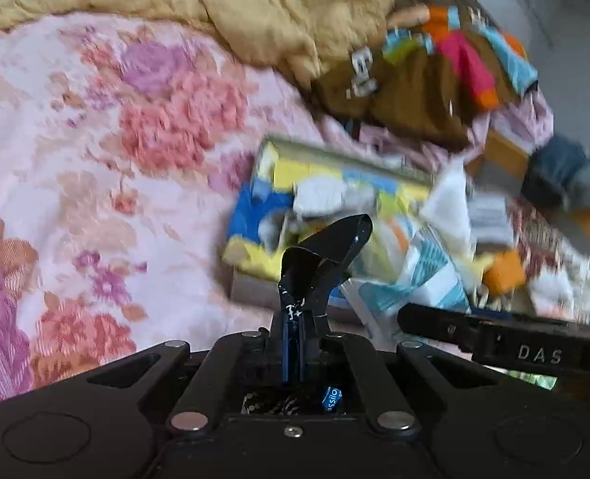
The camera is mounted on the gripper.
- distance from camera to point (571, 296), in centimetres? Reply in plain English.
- 37.0 cm or so.
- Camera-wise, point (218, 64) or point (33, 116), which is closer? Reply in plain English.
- Point (33, 116), by the look of it.
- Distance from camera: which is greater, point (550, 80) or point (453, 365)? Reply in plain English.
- It's point (550, 80).
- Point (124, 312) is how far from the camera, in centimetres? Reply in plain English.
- 20.3 cm.
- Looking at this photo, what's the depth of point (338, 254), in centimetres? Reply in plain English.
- I'd estimate 14.9 cm.
